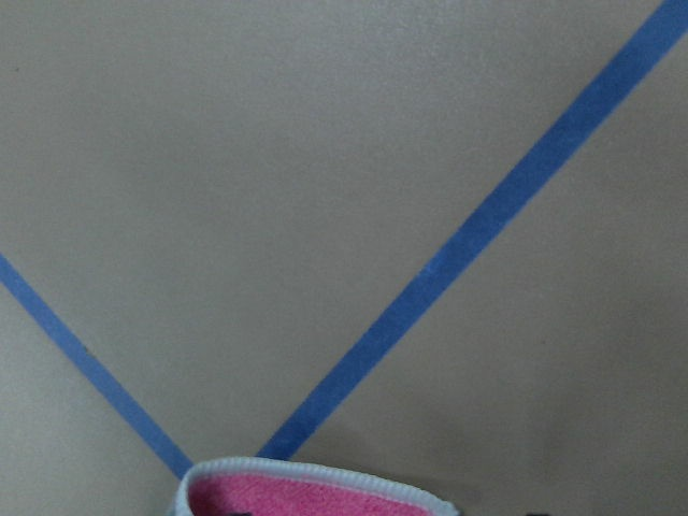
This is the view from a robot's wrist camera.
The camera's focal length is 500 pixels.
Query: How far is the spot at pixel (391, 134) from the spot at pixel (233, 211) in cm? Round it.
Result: 6
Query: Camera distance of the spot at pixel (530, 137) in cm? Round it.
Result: 15
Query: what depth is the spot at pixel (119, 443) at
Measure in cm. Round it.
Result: 20
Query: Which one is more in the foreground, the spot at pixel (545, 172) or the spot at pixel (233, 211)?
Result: spot at pixel (545, 172)
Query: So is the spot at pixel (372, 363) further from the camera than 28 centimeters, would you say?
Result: No.
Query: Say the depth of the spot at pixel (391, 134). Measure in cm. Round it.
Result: 16
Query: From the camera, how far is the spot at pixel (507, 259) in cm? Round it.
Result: 15
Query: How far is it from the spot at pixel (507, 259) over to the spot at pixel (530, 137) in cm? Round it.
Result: 4
